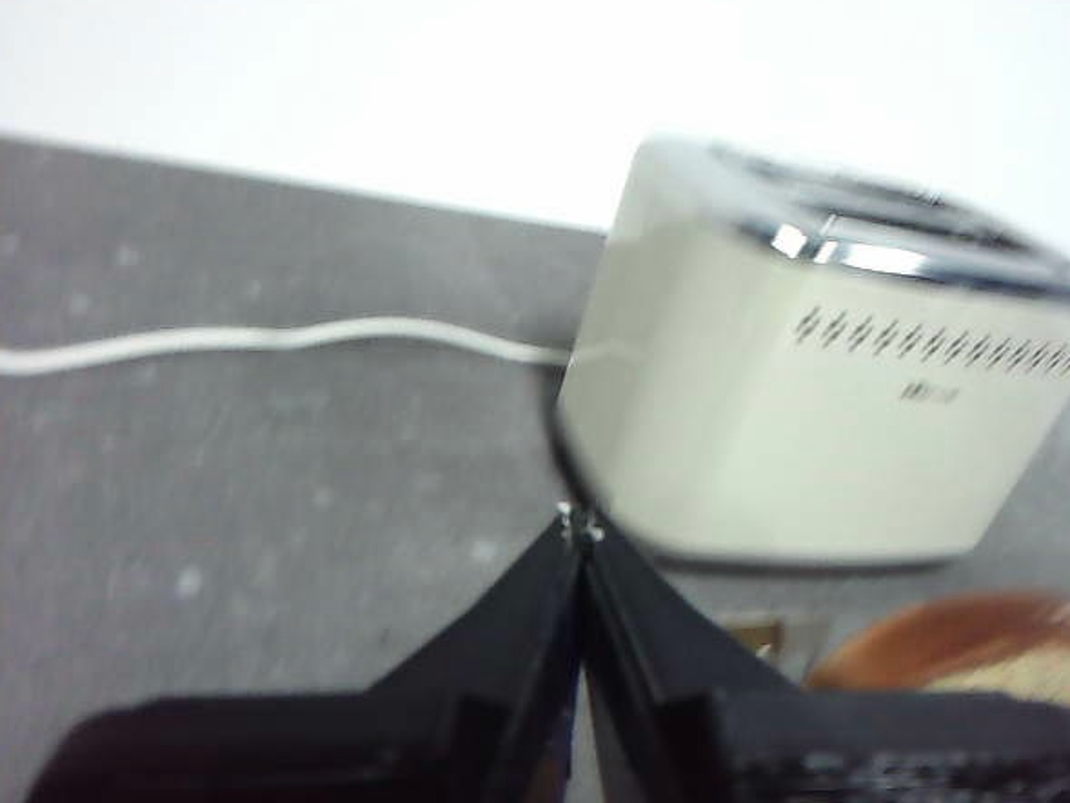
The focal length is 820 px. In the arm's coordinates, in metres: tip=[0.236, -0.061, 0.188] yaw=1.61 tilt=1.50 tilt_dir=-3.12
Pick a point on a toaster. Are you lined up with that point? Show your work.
Toaster: at (831, 376)
Where the gripper would land if it went straight down: below the image
Gap right in the image ≈ 0.123 m
Gap up in the image ≈ 0.214 m
Image right, in the arm's axes = (cos(yaw), sin(yaw)) = (cos(1.61), sin(1.61)) = (-0.039, 0.999)
Image up, in the arm's axes = (-sin(yaw), cos(yaw)) = (-0.999, -0.039)
Move = gap right × image right + gap up × image up = 0.123 × (-0.039, 0.999) + 0.214 × (-0.999, -0.039) = (-0.219, 0.115) m
New position = tip + move = (0.236, -0.061) + (-0.219, 0.115) = (0.017, 0.054) m
Length of the move = √((-0.219)² + 0.115²) = 0.247 m
Lined up (within 0.02 m)? 0.247 ≥ 0.02, so no
